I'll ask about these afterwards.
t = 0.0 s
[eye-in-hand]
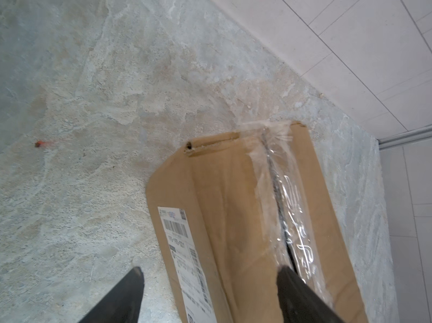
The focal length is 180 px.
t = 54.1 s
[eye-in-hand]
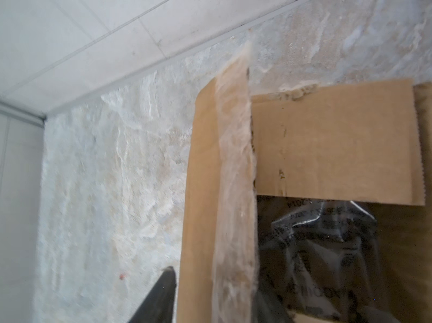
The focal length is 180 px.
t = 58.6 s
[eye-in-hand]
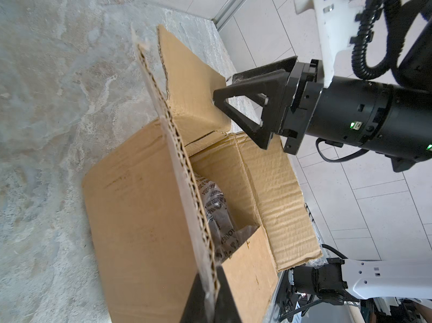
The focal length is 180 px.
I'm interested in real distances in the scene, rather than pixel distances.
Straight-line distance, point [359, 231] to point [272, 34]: 73 cm.
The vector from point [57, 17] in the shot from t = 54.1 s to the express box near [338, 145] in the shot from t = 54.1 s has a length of 43 cm.
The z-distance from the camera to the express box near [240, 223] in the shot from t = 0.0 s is 11 cm.
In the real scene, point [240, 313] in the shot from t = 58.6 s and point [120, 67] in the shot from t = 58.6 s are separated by 39 cm, point to point.
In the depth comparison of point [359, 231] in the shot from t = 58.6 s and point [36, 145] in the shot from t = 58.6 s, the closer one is point [36, 145] in the shot from t = 58.6 s.
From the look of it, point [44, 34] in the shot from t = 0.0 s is 22 cm from the camera.
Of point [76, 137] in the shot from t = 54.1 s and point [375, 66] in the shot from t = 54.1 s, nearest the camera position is point [375, 66] in the shot from t = 54.1 s.
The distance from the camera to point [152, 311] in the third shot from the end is 21 cm.
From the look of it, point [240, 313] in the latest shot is 14 cm from the camera.
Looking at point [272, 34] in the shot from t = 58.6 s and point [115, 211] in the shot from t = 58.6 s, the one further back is point [272, 34] in the shot from t = 58.6 s.
